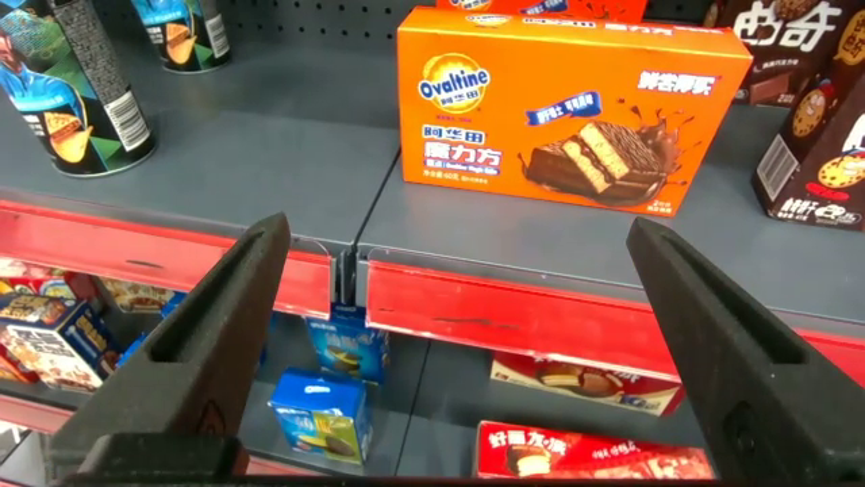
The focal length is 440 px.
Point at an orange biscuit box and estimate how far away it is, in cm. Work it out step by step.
Location: (568, 100)
Edges: (401, 101), (719, 124)
Size in the image = √((719 - 401)² + (124 - 101)²) = 319 px
Actual size ≈ 17.2 cm
Distance from the camera = focal length × actual size / size in the image = 440 × 17.2 / 319 = 23.7 cm
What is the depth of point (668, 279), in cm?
10.2
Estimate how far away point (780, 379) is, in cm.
7.1
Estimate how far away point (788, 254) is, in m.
0.25
